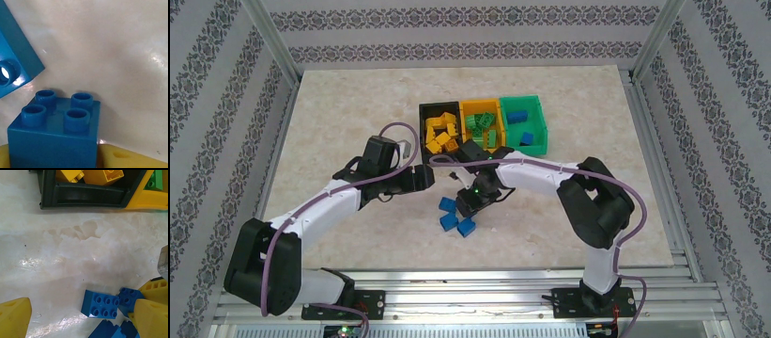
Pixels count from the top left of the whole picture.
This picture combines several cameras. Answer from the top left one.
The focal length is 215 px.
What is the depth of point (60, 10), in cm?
9.1
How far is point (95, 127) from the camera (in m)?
0.078
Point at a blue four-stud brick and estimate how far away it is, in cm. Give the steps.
Position in the image: (55, 153)
Endpoints: (9, 144), (96, 150)
Size in pixels = sqrt((96 - 9)^2 + (150 - 144)^2) = 87 px
Actual size: about 3.2 cm
Distance = focal length * actual size / size in pixels = 215 * 3.2 / 87 = 7.9 cm
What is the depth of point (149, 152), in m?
0.099
